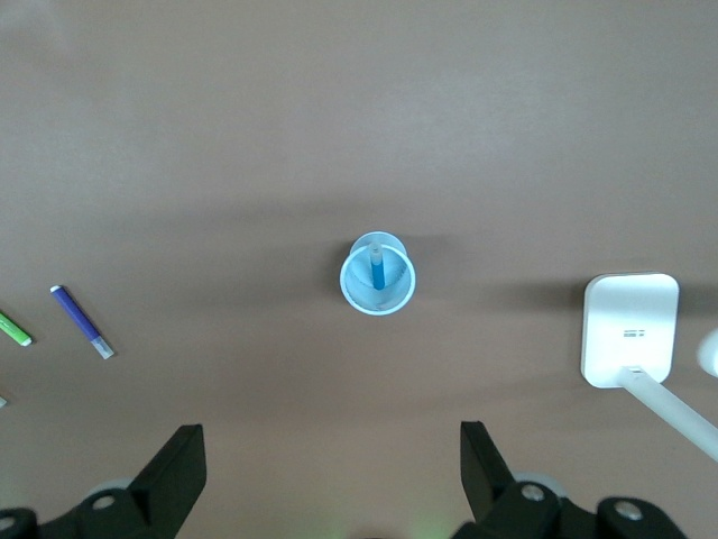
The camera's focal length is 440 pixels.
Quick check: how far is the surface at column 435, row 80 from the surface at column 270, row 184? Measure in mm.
About 256 mm.
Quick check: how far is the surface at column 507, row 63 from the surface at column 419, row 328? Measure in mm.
About 371 mm.
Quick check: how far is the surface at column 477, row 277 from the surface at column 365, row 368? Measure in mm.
About 215 mm.
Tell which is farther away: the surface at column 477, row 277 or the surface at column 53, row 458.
The surface at column 53, row 458.
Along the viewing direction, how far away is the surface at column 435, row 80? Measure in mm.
About 549 mm.
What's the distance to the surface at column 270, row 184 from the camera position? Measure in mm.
About 598 mm.
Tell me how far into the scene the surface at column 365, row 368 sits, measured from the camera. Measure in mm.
About 660 mm.
